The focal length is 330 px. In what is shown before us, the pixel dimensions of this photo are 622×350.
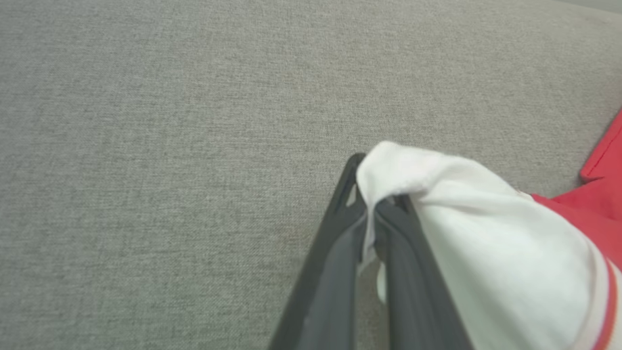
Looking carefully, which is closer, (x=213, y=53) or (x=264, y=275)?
(x=264, y=275)

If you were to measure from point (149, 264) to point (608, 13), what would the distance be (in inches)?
21.89

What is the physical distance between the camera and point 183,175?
0.164m

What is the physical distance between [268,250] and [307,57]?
0.414 ft

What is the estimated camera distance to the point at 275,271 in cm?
14.8

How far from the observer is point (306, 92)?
0.196 m

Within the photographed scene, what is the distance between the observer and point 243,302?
5.60 inches

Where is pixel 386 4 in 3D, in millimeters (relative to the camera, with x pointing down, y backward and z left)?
(-147, -265, -65)

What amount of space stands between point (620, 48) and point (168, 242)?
0.441m

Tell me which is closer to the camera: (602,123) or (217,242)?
(217,242)

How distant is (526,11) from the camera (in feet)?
1.001

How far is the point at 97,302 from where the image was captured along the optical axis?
138 mm

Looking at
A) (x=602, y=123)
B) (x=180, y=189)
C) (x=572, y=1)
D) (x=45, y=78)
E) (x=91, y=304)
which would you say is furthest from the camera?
(x=572, y=1)

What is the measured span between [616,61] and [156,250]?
0.405 metres

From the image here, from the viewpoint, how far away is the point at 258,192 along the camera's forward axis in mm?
163

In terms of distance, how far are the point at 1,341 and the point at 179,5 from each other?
200 millimetres

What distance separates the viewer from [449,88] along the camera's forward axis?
0.698 ft

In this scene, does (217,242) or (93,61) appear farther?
(93,61)

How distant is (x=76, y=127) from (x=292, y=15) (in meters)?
0.150

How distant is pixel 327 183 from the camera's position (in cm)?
16.8

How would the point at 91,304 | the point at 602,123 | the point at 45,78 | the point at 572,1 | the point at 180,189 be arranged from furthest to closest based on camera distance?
the point at 572,1, the point at 602,123, the point at 45,78, the point at 180,189, the point at 91,304

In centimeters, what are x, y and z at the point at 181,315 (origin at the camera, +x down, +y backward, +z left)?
(5.3, -13.9, 4.9)

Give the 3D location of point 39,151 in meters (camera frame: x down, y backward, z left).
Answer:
(-0.011, -0.165, 0.123)
